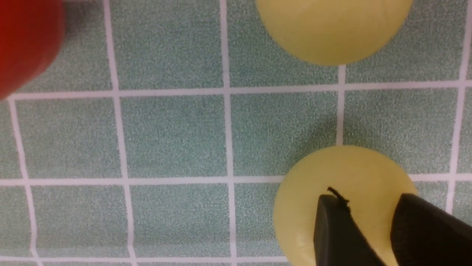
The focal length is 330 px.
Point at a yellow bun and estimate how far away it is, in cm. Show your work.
Position in the image: (330, 31)
Edge pixels: (268, 32), (395, 32)
Apparent size = 395 − 268 = 127 px
Physical size ≈ 4.1 cm
Depth = focal length × physical size ÷ apparent size = 330 × 4.1 ÷ 127 = 10.7 cm
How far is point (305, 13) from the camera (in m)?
0.103
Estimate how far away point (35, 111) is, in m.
0.146
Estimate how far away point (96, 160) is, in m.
0.149
